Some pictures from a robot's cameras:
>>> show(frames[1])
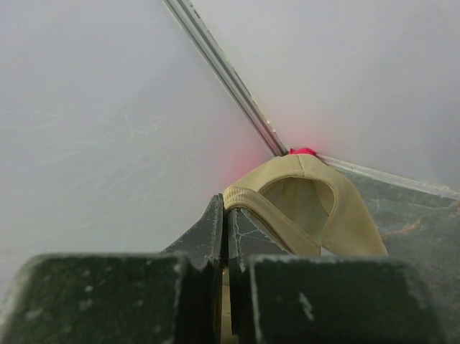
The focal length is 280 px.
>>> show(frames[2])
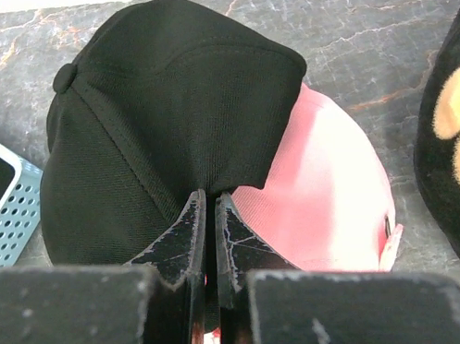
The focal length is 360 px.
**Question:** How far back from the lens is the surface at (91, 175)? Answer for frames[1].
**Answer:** The surface at (91, 175) has a depth from the camera of 0.561 m.

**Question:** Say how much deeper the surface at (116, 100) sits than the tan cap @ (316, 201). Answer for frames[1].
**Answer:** The depth gap between the tan cap @ (316, 201) and the farther surface at (116, 100) is 0.368 m.

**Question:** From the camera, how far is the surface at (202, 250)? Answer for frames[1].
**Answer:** The camera sees the surface at (202, 250) at a depth of 0.078 m.

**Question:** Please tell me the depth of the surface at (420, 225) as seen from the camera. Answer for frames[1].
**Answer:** The surface at (420, 225) sits 0.464 m from the camera.

